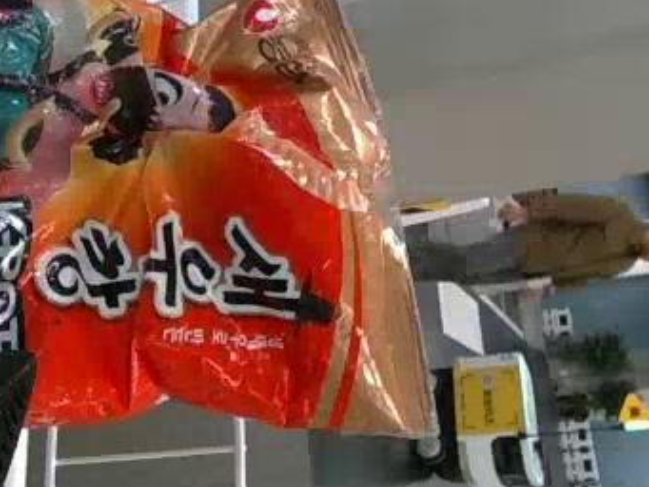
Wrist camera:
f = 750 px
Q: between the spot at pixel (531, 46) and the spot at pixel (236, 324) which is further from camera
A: spot at pixel (531, 46)
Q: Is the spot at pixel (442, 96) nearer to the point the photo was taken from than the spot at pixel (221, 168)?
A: no
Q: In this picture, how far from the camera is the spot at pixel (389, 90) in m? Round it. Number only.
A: 1.4
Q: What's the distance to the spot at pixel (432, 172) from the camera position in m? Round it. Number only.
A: 1.8
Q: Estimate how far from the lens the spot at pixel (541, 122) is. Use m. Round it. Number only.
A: 1.6
